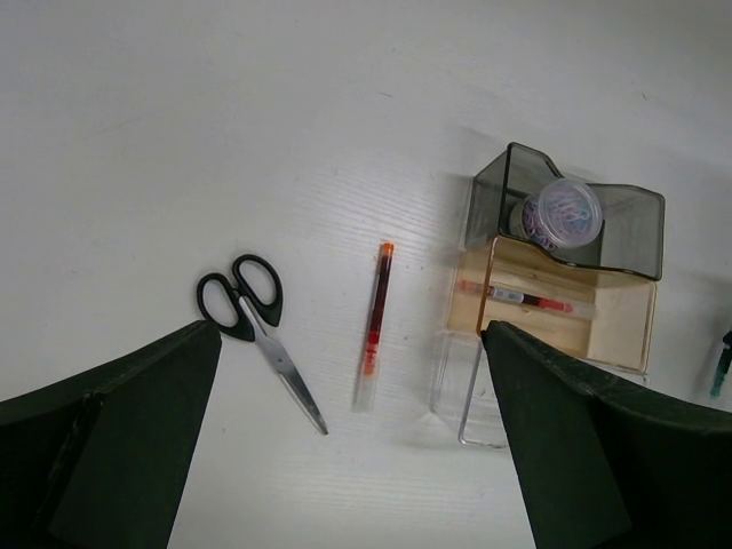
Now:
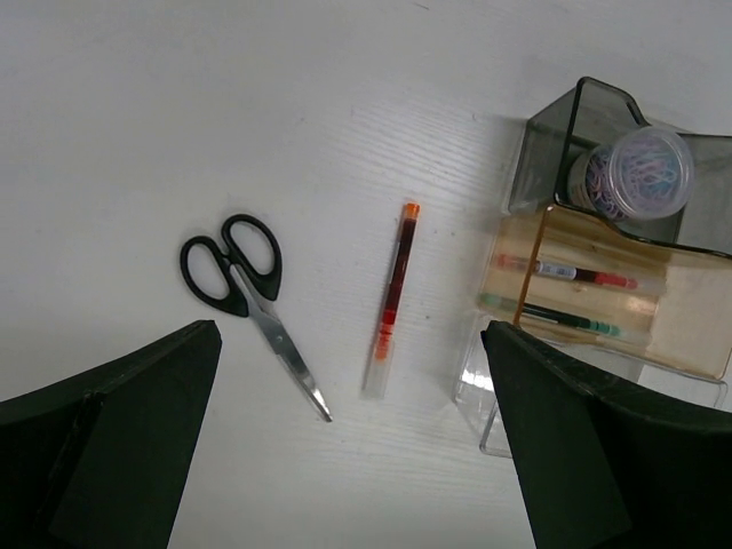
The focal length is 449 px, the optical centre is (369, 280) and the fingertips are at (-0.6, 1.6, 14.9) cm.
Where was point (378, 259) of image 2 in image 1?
[362, 290]
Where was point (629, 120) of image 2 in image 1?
[549, 174]
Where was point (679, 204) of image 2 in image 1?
[594, 234]
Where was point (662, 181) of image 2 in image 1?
[579, 218]
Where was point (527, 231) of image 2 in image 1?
[481, 262]
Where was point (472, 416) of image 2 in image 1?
[449, 424]
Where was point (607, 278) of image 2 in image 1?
[548, 303]
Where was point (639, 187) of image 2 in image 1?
[563, 223]
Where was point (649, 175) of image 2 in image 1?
[569, 214]
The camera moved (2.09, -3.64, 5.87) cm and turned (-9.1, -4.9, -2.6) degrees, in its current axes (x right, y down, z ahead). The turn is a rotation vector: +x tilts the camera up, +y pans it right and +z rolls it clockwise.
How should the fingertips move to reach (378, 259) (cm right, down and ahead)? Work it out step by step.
Same point in image 1: (362, 290)
Lens distortion: small
Corrected for the turn = (362, 290) rotated by (9.1, 4.9, 2.6) degrees = (402, 219)
Parallax in y = 219 - 259 = -40 px
Pixels from centre = 219 - 280 = -61 px
Depth = (focal length * move down - pixels from centre * move ahead) / parallax = (449 * (-3.64) - (-61) * 5.87) / (-40) = (-1634.36 - (-358.07)) / (-40) = -1276.29 / (-40) = 31.9 cm
Right of the camera = (x - centre x) * depth / focal length = (378 - 369) * 31.9 / 449 = 0.6 cm
Down from the camera = (y - centre y) * depth / focal length = (259 - 280) * 31.9 / 449 = -1.5 cm
Offset = (right, down, depth) - fingertips = (0.6, -1.5, 31.9) - (-0.6, 1.6, 14.9) = (1.2, -3.1, 17.0) cm
Would closing now pinch that exact spot? no
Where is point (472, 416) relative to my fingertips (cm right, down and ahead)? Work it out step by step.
Same point in image 1: (449, 424)
Lens distortion: small
Corrected for the turn = (449, 424) rotated by (9.1, 4.9, 2.6) degrees = (481, 355)
Parallax in y = 355 - 416 = -61 px
Pixels from centre = 355 - 280 = 75 px
Depth = (focal length * move down - pixels from centre * move ahead) / parallax = (449 * (-3.64) - 75 * 5.87) / (-61) = (-1634.36 - 440.25) / (-61) = -2074.61 / (-61) = 34.0 cm
Right of the camera = (x - centre x) * depth / focal length = (472 - 369) * 34.0 / 449 = 7.8 cm
Down from the camera = (y - centre y) * depth / focal length = (416 - 280) * 34.0 / 449 = 10.3 cm
Offset = (right, down, depth) - fingertips = (7.8, 10.3, 34.0) - (-0.6, 1.6, 14.9) = (8.4, 8.7, 19.1) cm
Would closing now pinch that exact spot? no
